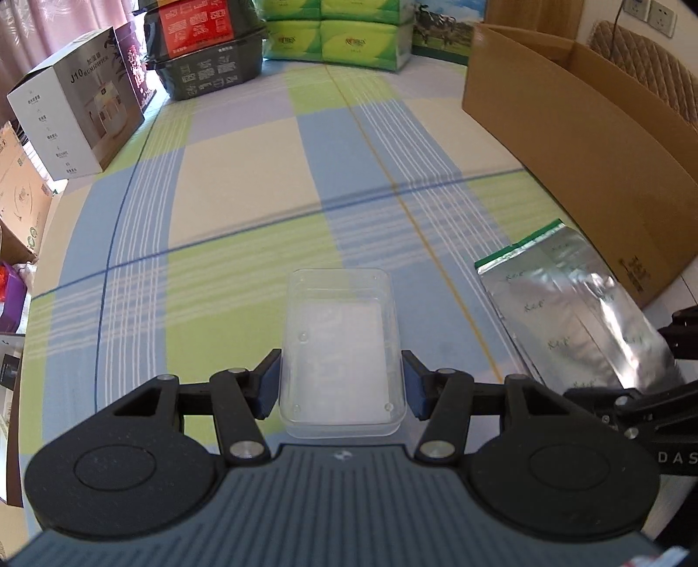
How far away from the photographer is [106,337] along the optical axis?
0.217 meters

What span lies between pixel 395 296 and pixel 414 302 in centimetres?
1.4

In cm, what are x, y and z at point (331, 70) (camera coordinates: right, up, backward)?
(-1.9, 34.0, -45.9)

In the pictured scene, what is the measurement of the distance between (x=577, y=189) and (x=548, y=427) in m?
0.285

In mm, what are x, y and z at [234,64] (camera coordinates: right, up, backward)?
(-171, 334, -411)

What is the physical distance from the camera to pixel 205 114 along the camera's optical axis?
399 mm

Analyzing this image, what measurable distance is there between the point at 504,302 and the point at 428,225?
9.3 centimetres

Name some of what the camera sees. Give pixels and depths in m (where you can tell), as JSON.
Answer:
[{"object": "pouch", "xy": [572, 318]}, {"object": "open cardboard box", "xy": [580, 127], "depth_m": 0.210}, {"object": "humidifier box", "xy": [78, 117]}, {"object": "dark container", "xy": [209, 70], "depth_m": 0.403}, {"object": "clear plastic box", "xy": [341, 349]}]

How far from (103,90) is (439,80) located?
0.503 metres

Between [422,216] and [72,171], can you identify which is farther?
[72,171]

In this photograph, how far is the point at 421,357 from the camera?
204 mm

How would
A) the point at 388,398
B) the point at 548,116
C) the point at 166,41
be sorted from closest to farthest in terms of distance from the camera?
the point at 388,398 < the point at 548,116 < the point at 166,41

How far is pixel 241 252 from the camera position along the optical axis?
0.259 metres

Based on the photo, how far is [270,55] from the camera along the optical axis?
1.621 feet

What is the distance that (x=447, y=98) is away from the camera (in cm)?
39.7

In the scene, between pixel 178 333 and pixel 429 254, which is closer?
pixel 178 333

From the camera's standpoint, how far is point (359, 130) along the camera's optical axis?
1.150 ft

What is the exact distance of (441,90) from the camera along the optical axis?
41.2cm
